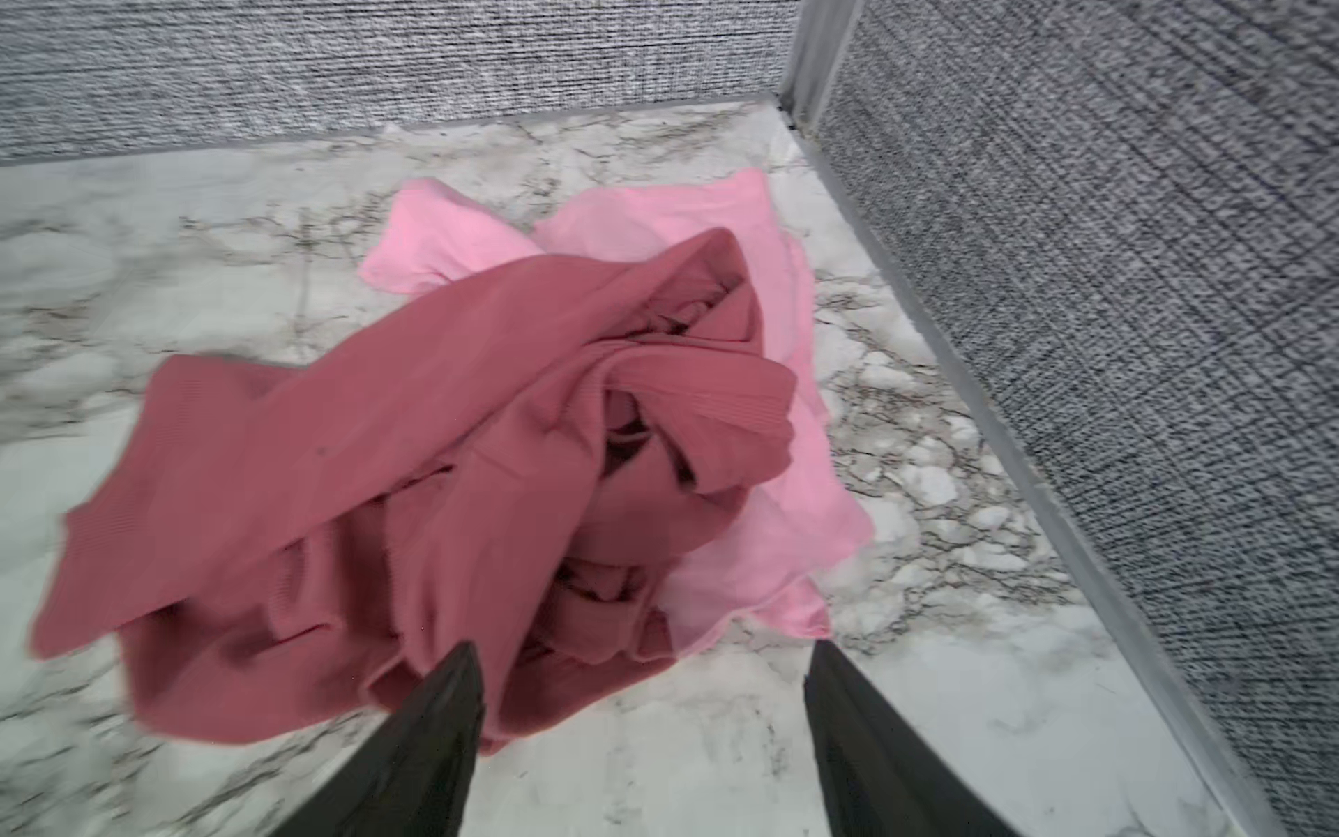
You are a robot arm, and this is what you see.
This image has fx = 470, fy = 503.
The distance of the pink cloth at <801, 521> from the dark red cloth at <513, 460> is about 0.147 meters.
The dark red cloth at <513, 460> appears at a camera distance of 0.145 meters.
